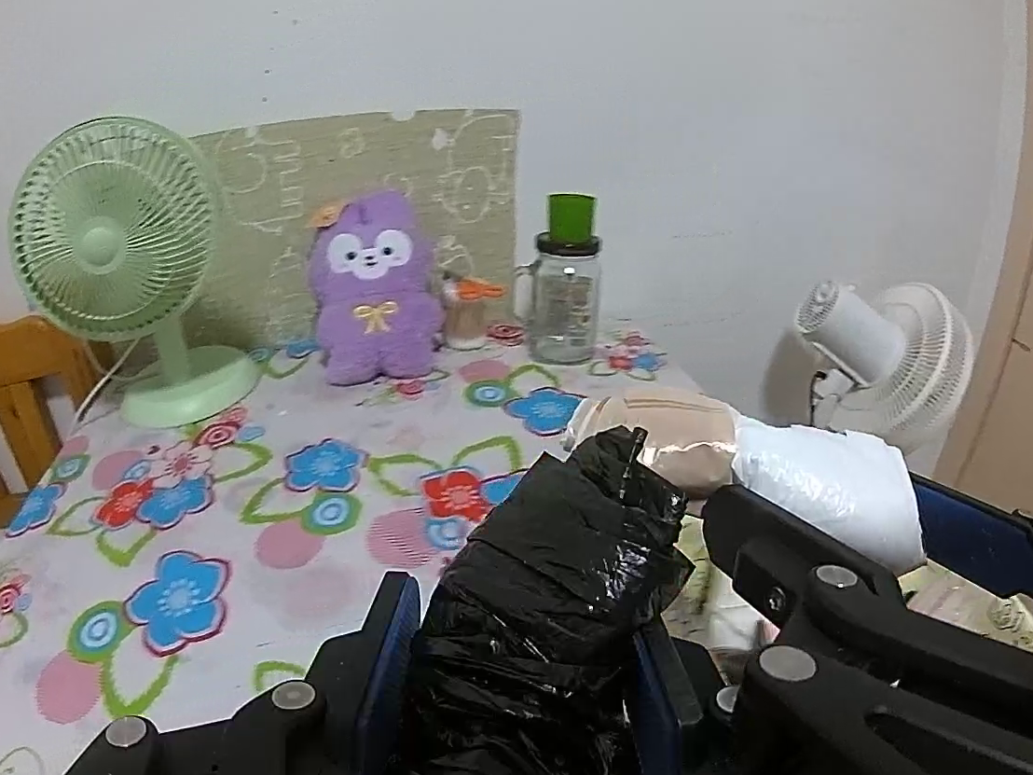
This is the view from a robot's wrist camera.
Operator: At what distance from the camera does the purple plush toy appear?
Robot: 58.3 cm
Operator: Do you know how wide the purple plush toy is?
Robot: 13.4 cm
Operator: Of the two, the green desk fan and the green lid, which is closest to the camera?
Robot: the green desk fan
